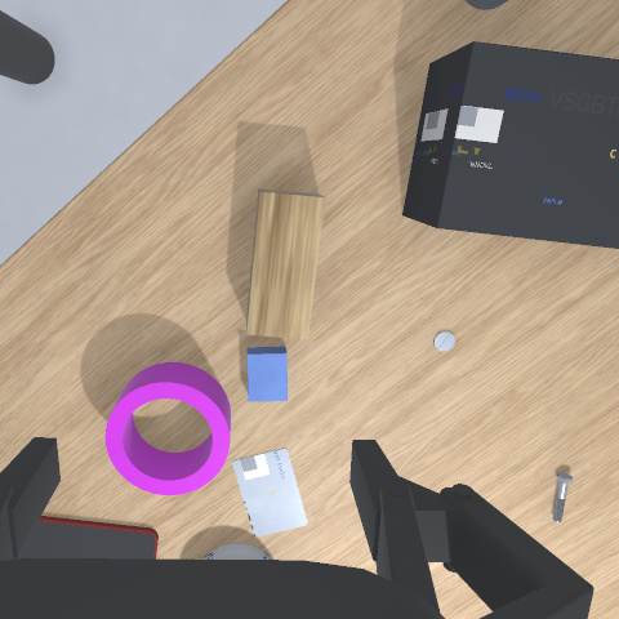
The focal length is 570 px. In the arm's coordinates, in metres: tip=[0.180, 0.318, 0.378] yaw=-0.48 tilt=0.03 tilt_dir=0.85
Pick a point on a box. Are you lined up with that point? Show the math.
Box: at (593, 150)
Going straight down, the gripper lands at: (231, 256)
Error right in the image ≈ 0.243 m
Error up in the image ≈ 0.089 m
Image right, in the arm's axes = (cos(yaw), sin(yaw)) = (cos(-0.48), sin(-0.48)) = (0.887, -0.462)
Image up, in the arm's axes = (-sin(yaw), cos(yaw)) = (0.462, 0.887)
Move = error right * image right + error up * image up = 0.243 * (0.887, -0.462) + 0.089 * (0.462, 0.887) = (0.257, -0.033) m
New position = tip + move = (0.180, 0.318) + (0.257, -0.033) = (0.437, 0.285) m
Length of the move = sqrt(0.257^2 + (-0.033)^2) = 0.259 m
Lined up (within 0.02 m)? 0.259 >= 0.02, so no
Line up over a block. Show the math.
Block: at (284, 263)
Going straight down, the gripper lands at: (231, 256)
Error right in the image ≈ 0.043 m
Error up in the image ≈ 0.002 m
Image right, in the arm's axes = (cos(yaw), sin(yaw)) = (cos(-0.48), sin(-0.48)) = (0.887, -0.462)
Image up, in the arm's axes = (-sin(yaw), cos(yaw)) = (0.462, 0.887)
Move = error right * image right + error up * image up = 0.043 * (0.887, -0.462) + 0.002 * (0.462, 0.887) = (0.039, -0.018) m
New position = tip + move = (0.180, 0.318) + (0.039, -0.018) = (0.219, 0.300) m
Length of the move = sqrt(0.039^2 + (-0.018)^2) = 0.043 m
Lined up to begin with (within 0.02 m)? 0.043 >= 0.02, so no
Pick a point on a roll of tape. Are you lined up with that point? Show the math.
Roll of tape: at (154, 461)
Going straight down, the gripper lands at: (231, 256)
Error right in the image ≈ -0.068 m
Error up in the image ≈ -0.183 m
Image right, in the arm's axes = (cos(yaw), sin(yaw)) = (cos(-0.48), sin(-0.48)) = (0.887, -0.462)
Image up, in the arm's axes = (-sin(yaw), cos(yaw)) = (0.462, 0.887)
Move = error right * image right + error up * image up = -0.068 * (0.887, -0.462) + (-0.183) * (0.462, 0.887) = (-0.145, -0.131) m
New position = tip + move = (0.180, 0.318) + (-0.145, -0.131) = (0.035, 0.187) m
Length of the move = sqrt((-0.145)^2 + (-0.131)^2) = 0.195 m
Lined up (within 0.02 m)? 0.195 >= 0.02, so no
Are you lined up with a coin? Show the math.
Coin: at (444, 341)
Going straight down, the gripper lands at: (231, 256)
Error right in the image ≈ 0.190 m
Error up in the image ≈ -0.073 m
Image right, in the arm's axes = (cos(yaw), sin(yaw)) = (cos(-0.48), sin(-0.48)) = (0.887, -0.462)
Image up, in the arm's axes = (-sin(yaw), cos(yaw)) = (0.462, 0.887)
Move = error right * image right + error up * image up = 0.190 * (0.887, -0.462) + (-0.073) * (0.462, 0.887) = (0.135, -0.153) m
New position = tip + move = (0.180, 0.318) + (0.135, -0.153) = (0.315, 0.165) m
Length of the move = sqrt(0.135^2 + (-0.153)^2) = 0.204 m
Lined up (within 0.02 m)? 0.204 >= 0.02, so no
